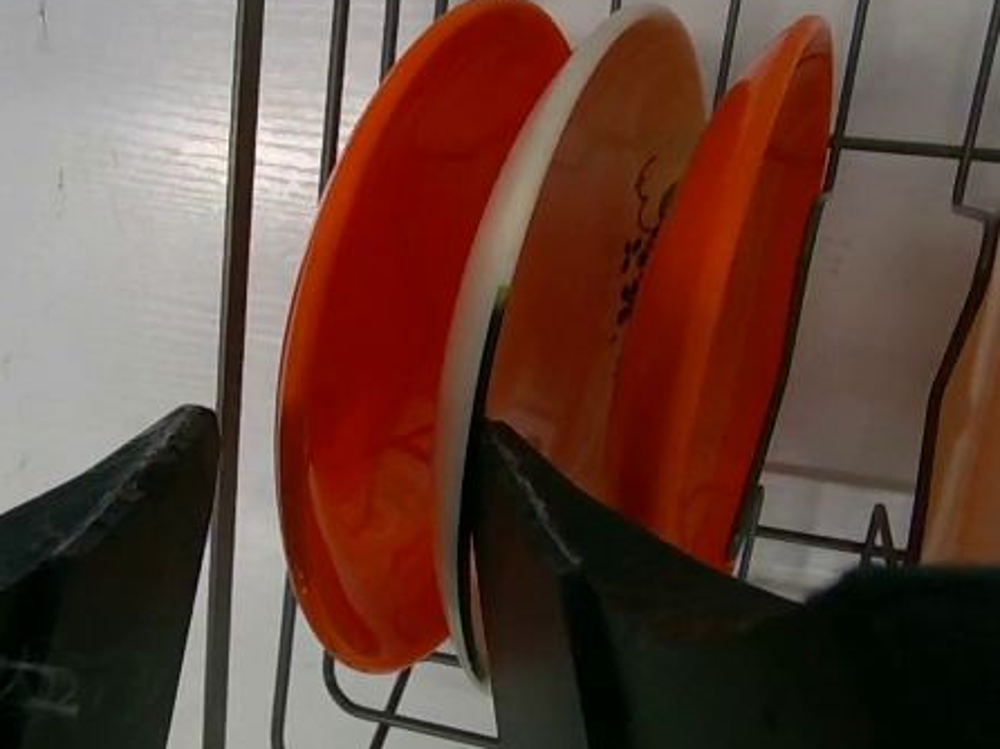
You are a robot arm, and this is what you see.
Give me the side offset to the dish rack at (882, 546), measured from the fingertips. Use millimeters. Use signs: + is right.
158
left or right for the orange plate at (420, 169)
right
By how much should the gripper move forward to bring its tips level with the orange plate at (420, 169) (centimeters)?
3.9
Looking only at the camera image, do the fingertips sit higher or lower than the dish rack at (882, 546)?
higher
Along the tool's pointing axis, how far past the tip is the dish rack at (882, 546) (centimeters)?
3.6
